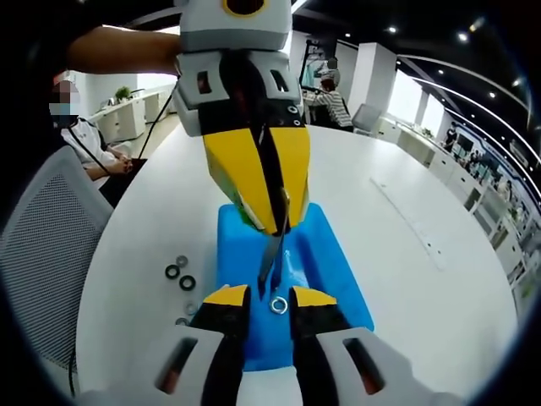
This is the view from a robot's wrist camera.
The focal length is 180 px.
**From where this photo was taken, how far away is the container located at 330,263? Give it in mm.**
180

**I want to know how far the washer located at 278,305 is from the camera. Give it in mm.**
166

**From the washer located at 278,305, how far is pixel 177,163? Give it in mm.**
357

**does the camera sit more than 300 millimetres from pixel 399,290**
no

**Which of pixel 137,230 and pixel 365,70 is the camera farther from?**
pixel 365,70

